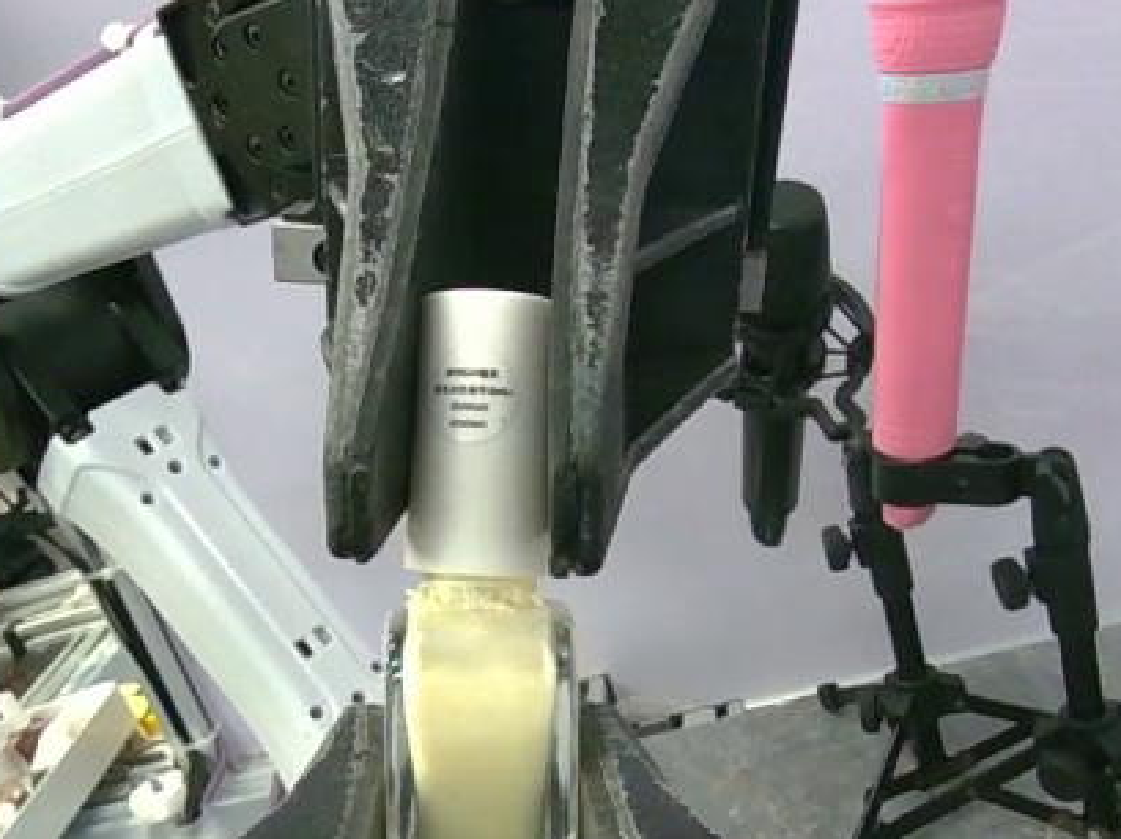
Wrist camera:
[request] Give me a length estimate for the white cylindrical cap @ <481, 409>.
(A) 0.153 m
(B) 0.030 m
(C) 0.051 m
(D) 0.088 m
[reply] B
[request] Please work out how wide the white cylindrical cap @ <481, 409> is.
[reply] 0.014 m
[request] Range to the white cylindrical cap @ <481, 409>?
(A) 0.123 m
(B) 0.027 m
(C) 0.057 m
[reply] A
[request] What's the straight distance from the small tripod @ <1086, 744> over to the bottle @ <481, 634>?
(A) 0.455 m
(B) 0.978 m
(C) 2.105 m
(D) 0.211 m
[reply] A
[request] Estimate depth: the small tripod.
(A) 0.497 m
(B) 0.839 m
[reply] A
